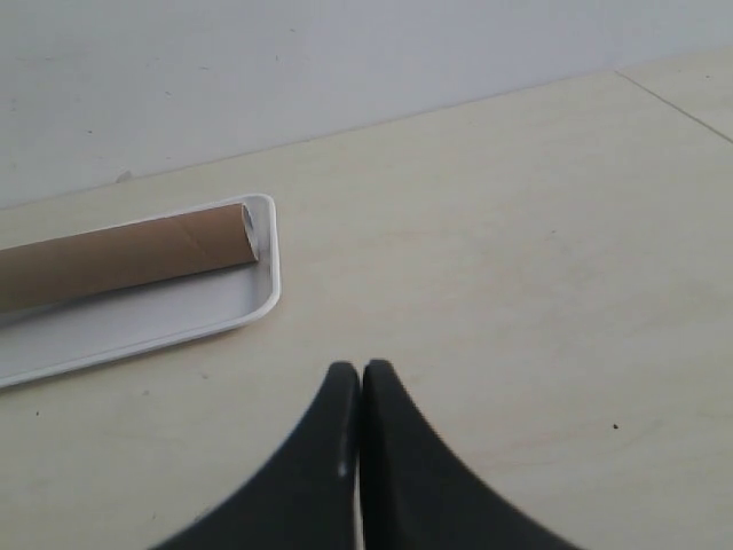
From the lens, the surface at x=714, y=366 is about 12.9 inches away.
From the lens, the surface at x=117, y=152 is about 26.3 inches away.
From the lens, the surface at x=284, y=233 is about 20.9 inches away.
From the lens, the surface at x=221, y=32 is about 23.9 inches away.
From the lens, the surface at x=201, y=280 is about 19.1 inches away.
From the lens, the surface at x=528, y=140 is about 23.5 inches away.
